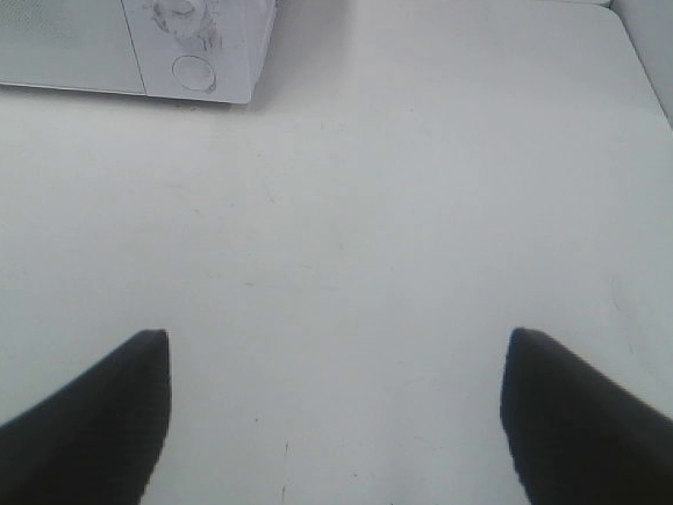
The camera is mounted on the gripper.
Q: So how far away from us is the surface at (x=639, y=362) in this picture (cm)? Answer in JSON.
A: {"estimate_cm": 39.7}
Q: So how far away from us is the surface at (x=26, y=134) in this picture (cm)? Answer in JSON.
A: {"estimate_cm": 49.8}
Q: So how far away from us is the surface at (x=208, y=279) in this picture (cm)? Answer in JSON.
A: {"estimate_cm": 41.9}
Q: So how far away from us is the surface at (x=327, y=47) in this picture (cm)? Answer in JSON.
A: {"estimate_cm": 59.5}
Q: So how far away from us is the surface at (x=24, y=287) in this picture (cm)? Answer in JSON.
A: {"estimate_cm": 40.9}
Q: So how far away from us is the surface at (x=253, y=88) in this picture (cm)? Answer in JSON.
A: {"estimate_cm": 54.9}
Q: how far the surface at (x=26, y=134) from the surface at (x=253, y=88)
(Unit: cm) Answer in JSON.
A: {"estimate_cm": 20.1}
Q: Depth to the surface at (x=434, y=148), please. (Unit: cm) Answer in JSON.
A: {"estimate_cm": 51.1}
